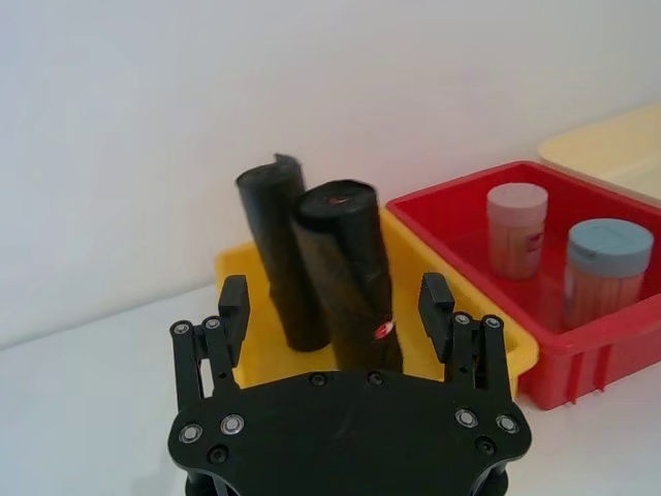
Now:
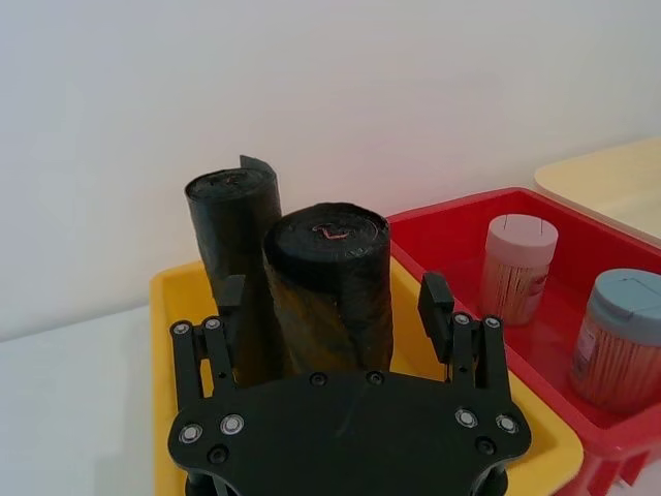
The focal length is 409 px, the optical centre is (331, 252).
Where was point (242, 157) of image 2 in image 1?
[276, 155]
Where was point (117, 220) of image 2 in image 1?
[184, 216]
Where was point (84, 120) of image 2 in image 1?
[155, 138]
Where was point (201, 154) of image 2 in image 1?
[246, 156]
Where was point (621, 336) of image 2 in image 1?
[590, 272]
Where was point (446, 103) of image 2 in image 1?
[453, 92]
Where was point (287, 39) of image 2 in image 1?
[308, 55]
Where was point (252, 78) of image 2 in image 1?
[282, 90]
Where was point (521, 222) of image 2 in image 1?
[516, 189]
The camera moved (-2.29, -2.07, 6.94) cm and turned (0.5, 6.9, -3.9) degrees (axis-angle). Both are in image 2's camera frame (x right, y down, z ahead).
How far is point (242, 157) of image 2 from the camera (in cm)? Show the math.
In image 1: (276, 155)
Lens distortion: small
Without the rotation = (276, 155) rotated by (-0.5, -6.9, 3.9) degrees = (232, 151)
Parallax in x = 232 − 242 = -10 px
Pixels from centre = 232 − 331 = -99 px
Depth = (focal length × move right − pixels from centre × move ahead) / parallax = (409 × (-2.29) − (-99) × 6.94) / (-10) = (-936.61 − (-687.06)) / (-10) = -249.55 / (-10) = 25.0 cm
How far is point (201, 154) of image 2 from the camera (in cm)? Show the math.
In image 1: (246, 156)
Lens distortion: small
Without the rotation = (246, 156) rotated by (-0.5, -6.9, 3.9) degrees = (200, 149)
Parallax in y = 149 − 154 = -5 px, too small to triangulate
Depth by eye ≈ 35.7 cm
